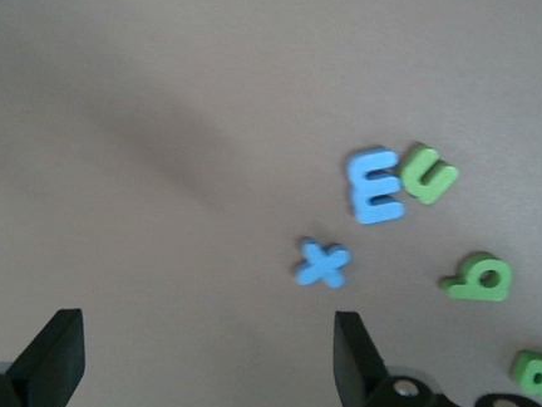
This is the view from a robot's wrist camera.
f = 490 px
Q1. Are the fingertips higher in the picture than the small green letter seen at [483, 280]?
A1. No.

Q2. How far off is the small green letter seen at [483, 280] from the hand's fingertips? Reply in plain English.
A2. It measures 6.9in.

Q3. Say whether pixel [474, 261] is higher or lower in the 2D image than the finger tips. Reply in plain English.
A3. In the 2D image, pixel [474, 261] appears higher than the finger tips.

